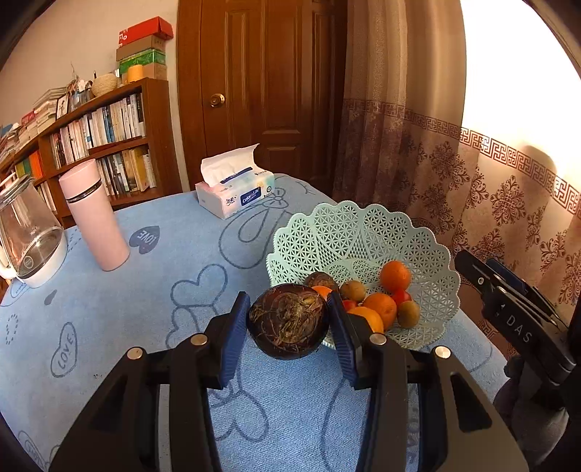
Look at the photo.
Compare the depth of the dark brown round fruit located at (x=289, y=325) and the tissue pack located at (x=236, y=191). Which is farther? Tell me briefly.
The tissue pack is further away.
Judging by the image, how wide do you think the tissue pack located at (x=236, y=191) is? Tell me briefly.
My estimate is 13.1 centimetres.
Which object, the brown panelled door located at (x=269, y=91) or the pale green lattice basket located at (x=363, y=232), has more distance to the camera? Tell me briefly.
Farther: the brown panelled door
